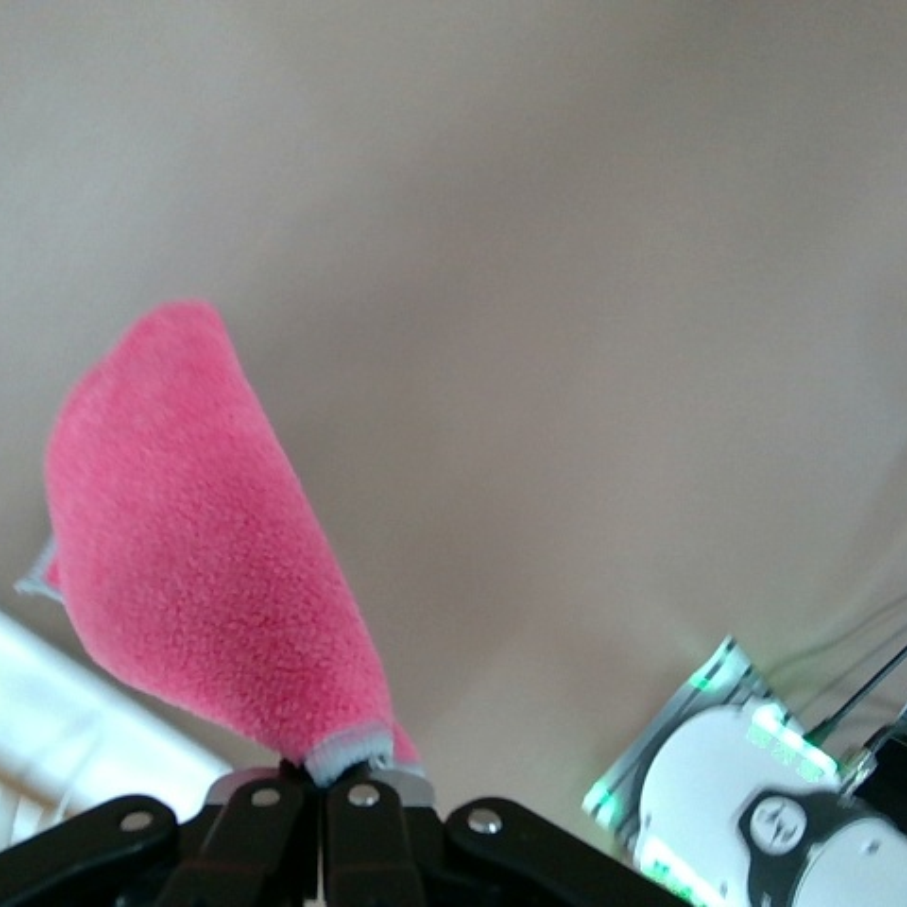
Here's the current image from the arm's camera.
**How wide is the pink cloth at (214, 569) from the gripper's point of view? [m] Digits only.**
0.057

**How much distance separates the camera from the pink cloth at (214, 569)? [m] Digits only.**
0.149

